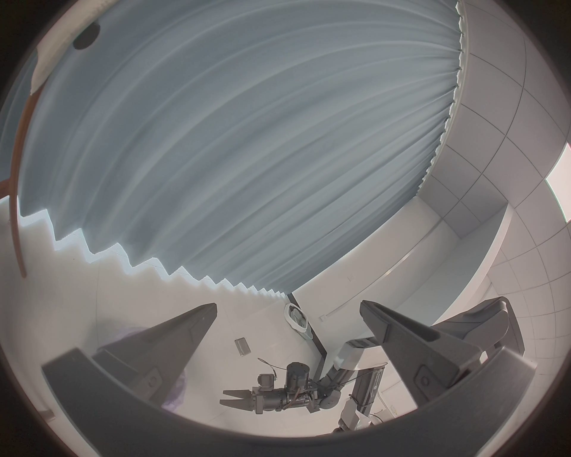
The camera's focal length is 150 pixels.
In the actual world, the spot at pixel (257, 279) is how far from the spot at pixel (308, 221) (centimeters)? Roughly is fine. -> 71
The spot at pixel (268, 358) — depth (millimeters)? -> 952
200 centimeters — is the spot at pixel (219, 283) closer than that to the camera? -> yes
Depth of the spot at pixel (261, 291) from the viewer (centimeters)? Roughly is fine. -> 168
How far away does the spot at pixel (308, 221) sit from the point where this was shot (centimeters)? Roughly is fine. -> 105
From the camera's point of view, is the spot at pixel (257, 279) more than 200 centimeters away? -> no
